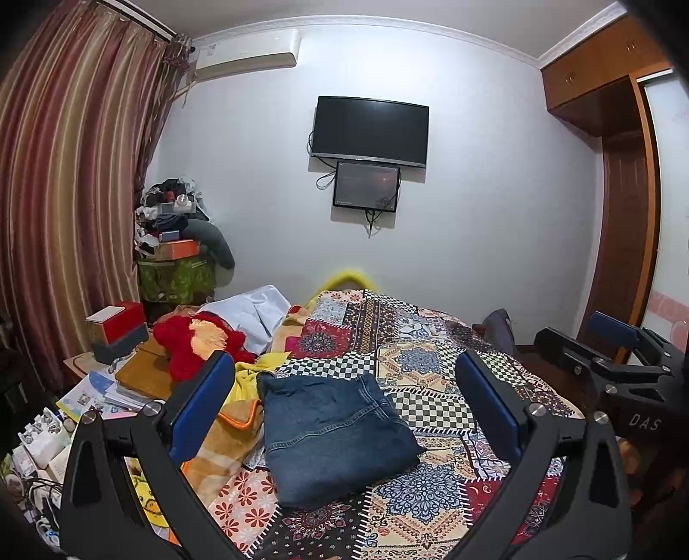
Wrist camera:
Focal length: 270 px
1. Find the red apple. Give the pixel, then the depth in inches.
I can't see the red apple here.
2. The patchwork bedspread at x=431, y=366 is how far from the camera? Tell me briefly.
24.2 in or so.
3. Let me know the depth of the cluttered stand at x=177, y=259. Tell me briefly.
Somewhere near 52.4 in.
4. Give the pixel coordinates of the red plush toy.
x=190, y=340
